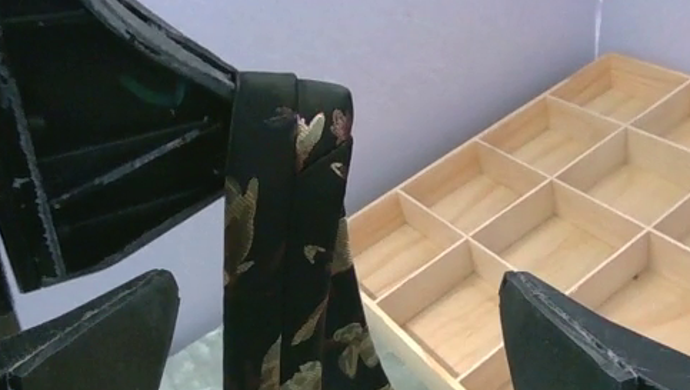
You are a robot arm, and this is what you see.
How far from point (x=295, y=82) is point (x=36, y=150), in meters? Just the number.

0.065

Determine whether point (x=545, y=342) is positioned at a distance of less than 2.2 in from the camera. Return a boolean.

False

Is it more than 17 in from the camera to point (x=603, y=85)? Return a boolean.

True

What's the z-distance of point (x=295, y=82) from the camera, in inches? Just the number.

6.5

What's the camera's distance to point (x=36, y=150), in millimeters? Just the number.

137

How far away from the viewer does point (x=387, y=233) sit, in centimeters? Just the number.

65.6

